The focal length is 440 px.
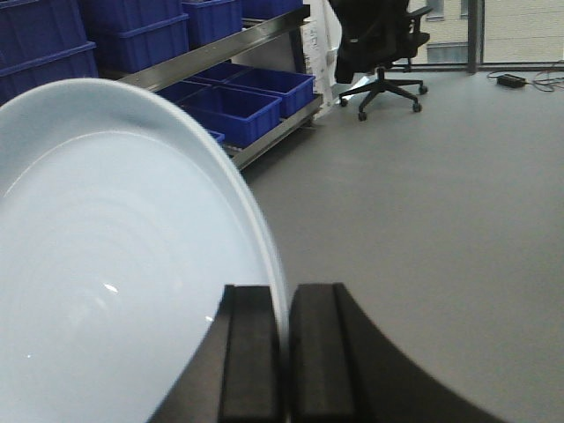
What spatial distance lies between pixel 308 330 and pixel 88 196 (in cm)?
11.4

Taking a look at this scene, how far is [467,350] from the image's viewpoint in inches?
48.65

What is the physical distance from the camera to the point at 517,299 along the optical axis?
4.476ft

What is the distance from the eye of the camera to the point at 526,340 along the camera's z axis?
1228 mm

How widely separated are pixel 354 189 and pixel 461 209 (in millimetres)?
517

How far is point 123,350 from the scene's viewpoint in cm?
15.6

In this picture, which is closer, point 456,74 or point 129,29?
point 129,29

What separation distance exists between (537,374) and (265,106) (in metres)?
1.843

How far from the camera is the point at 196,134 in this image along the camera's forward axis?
0.138 m

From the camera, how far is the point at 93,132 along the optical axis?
16.9cm

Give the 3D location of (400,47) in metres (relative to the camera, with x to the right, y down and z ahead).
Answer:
(0.777, -0.967, 2.828)

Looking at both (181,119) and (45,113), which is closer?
(181,119)

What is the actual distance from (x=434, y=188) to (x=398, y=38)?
1.260 m

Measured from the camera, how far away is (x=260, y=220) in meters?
0.128

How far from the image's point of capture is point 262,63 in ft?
9.833

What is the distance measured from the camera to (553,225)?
5.397ft

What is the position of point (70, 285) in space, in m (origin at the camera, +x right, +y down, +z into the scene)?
(-0.079, 0.033, 0.167)

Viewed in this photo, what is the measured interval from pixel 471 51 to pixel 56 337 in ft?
12.121

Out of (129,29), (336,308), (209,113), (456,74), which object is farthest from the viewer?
(456,74)

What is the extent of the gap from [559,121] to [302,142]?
1438 mm

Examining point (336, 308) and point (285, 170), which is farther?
point (285, 170)

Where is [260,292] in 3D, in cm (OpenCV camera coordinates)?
(-0.5, 2.3, 10.6)

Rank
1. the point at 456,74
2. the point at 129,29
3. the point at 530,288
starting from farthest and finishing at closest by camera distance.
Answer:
1. the point at 456,74
2. the point at 129,29
3. the point at 530,288
